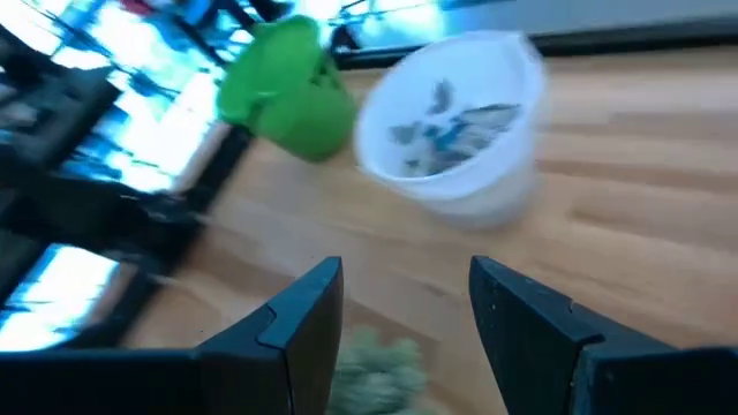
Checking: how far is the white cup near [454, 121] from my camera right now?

38.1 centimetres

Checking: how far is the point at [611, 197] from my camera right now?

30.3 centimetres

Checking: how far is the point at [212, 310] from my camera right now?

48.9 centimetres

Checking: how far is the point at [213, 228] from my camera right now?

58.2 centimetres

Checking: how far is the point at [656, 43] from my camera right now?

34.0 centimetres

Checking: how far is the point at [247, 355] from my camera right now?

5.5 centimetres

